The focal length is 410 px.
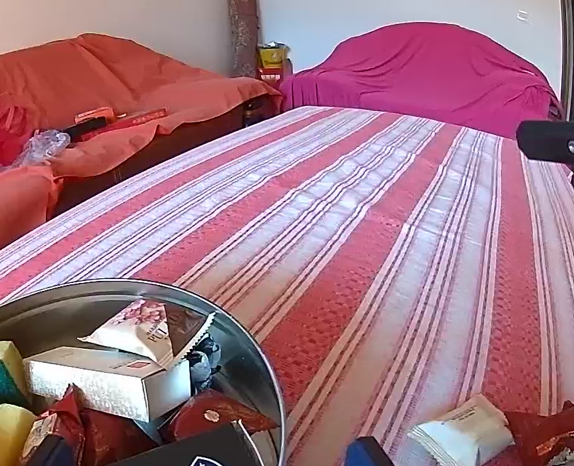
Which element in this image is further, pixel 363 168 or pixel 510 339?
pixel 363 168

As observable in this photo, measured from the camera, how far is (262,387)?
0.202 m

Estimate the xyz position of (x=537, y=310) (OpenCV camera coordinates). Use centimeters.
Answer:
(25.0, 5.8, 34.8)

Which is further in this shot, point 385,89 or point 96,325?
point 385,89

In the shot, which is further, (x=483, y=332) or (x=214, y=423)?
(x=483, y=332)

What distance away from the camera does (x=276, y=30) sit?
3.242 m

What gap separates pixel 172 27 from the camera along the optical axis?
258.9 cm

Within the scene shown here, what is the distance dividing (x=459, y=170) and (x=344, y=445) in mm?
607

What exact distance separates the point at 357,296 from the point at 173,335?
0.189 metres

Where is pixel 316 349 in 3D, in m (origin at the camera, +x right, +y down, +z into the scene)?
(0.023, 0.086, 0.300)

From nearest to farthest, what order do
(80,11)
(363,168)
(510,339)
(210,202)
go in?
(510,339) → (210,202) → (363,168) → (80,11)

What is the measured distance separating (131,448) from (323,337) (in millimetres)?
172

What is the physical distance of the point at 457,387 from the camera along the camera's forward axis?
265 millimetres

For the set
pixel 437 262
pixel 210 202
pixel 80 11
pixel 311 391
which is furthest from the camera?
pixel 80 11

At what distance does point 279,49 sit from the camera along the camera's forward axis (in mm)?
3236

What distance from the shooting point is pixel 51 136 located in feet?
3.949

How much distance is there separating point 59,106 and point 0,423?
169.3 centimetres

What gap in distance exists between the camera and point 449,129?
102.0 centimetres

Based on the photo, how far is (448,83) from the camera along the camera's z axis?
1949 millimetres

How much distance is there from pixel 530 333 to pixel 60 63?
197.3cm

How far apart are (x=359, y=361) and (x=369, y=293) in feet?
0.294

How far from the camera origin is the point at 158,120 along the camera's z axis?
4.898ft

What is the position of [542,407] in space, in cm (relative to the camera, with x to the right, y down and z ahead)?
(19.7, 11.1, 24.3)
